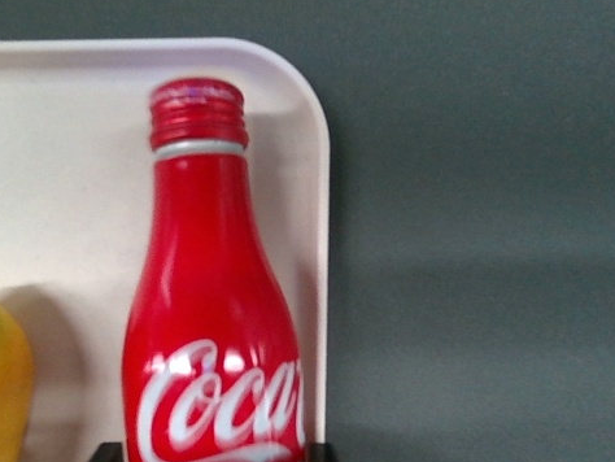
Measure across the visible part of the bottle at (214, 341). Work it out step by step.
Actual span ≈ 4.4 cm
Edge pixels: (125, 345), (296, 339)
Apparent span = √((296 - 125)² + (345 - 339)²) = 171 px
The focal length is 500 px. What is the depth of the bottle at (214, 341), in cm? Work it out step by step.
Distance = focal length × actual span / apparent span = 500 × 4.4 / 171 = 12.9 cm
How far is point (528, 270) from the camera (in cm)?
17.1
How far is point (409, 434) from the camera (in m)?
0.177
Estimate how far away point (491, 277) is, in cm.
17.2
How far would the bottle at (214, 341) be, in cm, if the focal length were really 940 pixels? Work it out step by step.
Distance = focal length × actual span / apparent span = 940 × 4.4 / 171 = 24.2 cm
